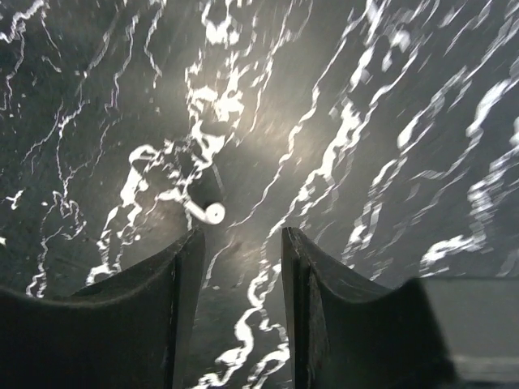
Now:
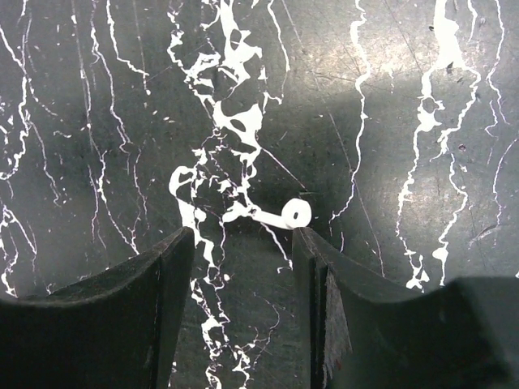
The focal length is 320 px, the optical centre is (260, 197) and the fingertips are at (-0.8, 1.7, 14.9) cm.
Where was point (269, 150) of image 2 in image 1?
[216, 168]
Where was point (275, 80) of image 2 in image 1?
[241, 131]
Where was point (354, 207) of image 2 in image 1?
[248, 224]
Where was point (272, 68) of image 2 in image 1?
[242, 124]
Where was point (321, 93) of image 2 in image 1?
[262, 152]
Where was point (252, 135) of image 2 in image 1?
[210, 154]
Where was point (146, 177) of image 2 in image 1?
[114, 139]
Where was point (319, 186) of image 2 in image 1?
[234, 202]
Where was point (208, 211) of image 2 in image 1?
[151, 185]
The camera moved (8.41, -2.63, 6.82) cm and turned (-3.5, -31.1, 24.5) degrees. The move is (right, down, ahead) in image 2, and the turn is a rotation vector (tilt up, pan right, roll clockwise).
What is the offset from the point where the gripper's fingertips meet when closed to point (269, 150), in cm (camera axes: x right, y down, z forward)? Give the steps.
Match in image 1: (216, 168)
Lens distortion: small
Without the rotation = (216, 168) rotated by (3.5, 31.1, -24.5) degrees = (378, 129)
Parallax in x = 378 − 269 = 109 px
Pixels from centre = 378 − 260 = 118 px
Depth = (focal length × move right − pixels from centre × move ahead) / parallax = (320 × 8.41 − 118 × 6.82) / 109 = (2691.2 − 804.76) / 109 = 1886.44 / 109 = 17.3 cm
Right of the camera = (x − centre x) × depth / focal length = (269 − 260) × 17.3 / 320 = 0.5 cm
Down from the camera = (y − centre y) × depth / focal length = (150 − 197) × 17.3 / 320 = -2.5 cm
Offset = (right, down, depth) − fingertips = (0.5, -2.5, 17.3) − (-0.8, 1.7, 14.9) = (1.3, -4.2, 2.4) cm
Between the fingers? no
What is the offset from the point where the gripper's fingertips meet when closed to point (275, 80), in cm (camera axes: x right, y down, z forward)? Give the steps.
Match in image 1: (241, 131)
Lens distortion: small
Without the rotation = (241, 131) rotated by (3.5, 31.1, -24.5) degrees = (387, 78)
Parallax in x = 387 − 275 = 112 px
Pixels from centre = 387 − 260 = 127 px
Depth = (focal length × move right − pixels from centre × move ahead) / parallax = (320 × 8.41 − 127 × 6.82) / 112 = (2691.2 − 866.14) / 112 = 1825.06 / 112 = 16.3 cm
Right of the camera = (x − centre x) × depth / focal length = (275 − 260) × 16.3 / 320 = 0.8 cm
Down from the camera = (y − centre y) × depth / focal length = (80 − 197) × 16.3 / 320 = -6.0 cm
Offset = (right, down, depth) − fingertips = (0.8, -6.0, 16.3) − (-0.8, 1.7, 14.9) = (1.6, -7.7, 1.4) cm
Between the fingers? no
